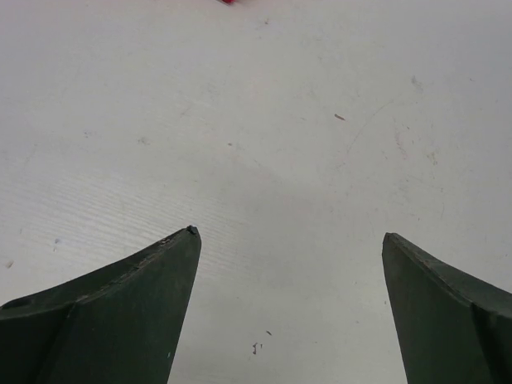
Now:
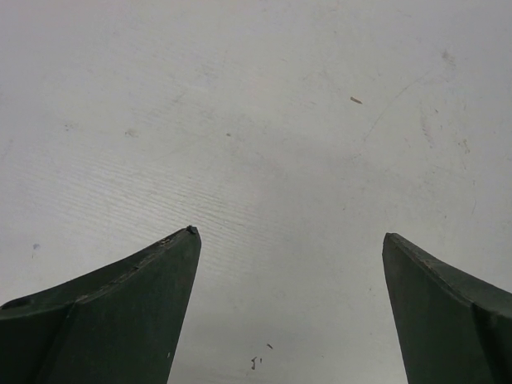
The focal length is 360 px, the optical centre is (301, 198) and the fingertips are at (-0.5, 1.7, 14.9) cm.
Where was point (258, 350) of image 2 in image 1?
[259, 336]
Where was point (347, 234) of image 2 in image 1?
[335, 233]
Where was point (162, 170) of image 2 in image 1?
[171, 174]
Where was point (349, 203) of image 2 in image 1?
[336, 206]
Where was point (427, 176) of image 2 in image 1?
[402, 183]
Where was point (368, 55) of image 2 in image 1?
[348, 79]
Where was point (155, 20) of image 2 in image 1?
[164, 42]
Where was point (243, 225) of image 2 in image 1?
[243, 224]
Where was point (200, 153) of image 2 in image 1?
[204, 159]
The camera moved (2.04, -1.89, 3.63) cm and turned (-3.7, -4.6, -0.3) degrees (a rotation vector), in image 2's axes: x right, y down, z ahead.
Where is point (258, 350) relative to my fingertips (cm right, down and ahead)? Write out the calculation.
Same point in image 1: (259, 336)
Lens distortion: small
Without the rotation = (259, 336) rotated by (3.7, 4.6, 0.3) degrees = (288, 309)
Parallax in y = 309 - 350 = -41 px
Pixels from centre = 309 - 198 = 111 px
Depth = (focal length * move down - pixels from centre * move ahead) / parallax = (360 * (-1.89) - 111 * 3.63) / (-41) = (-680.4 - 402.93) / (-41) = -1083.33 / (-41) = 26.4 cm
Right of the camera = (x - centre x) * depth / focal length = (258 - 301) * 26.4 / 360 = -3.2 cm
Down from the camera = (y - centre y) * depth / focal length = (350 - 198) * 26.4 / 360 = 11.1 cm
From the fingertips = (right, down, depth) - fingertips = (-3.2, 11.1, 26.4) - (-0.5, 1.7, 14.9) = (-2.7, 9.4, 11.5) cm
Would closing now pinch that exact spot? no
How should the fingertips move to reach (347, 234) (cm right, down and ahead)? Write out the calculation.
Same point in image 1: (335, 233)
Lens distortion: small
Without the rotation = (335, 233) rotated by (3.7, 4.6, 0.3) degrees = (364, 210)
Parallax in y = 210 - 234 = -24 px
Pixels from centre = 210 - 198 = 12 px
Depth = (focal length * move down - pixels from centre * move ahead) / parallax = (360 * (-1.89) - 12 * 3.63) / (-24) = (-680.4 - 43.56) / (-24) = -723.96 / (-24) = 30.2 cm
Right of the camera = (x - centre x) * depth / focal length = (347 - 301) * 30.2 / 360 = 3.9 cm
Down from the camera = (y - centre y) * depth / focal length = (234 - 198) * 30.2 / 360 = 3.0 cm
From the fingertips = (right, down, depth) - fingertips = (3.9, 3.0, 30.2) - (-0.5, 1.7, 14.9) = (4.4, 1.3, 15.3) cm
Would closing now pinch that exact spot? no
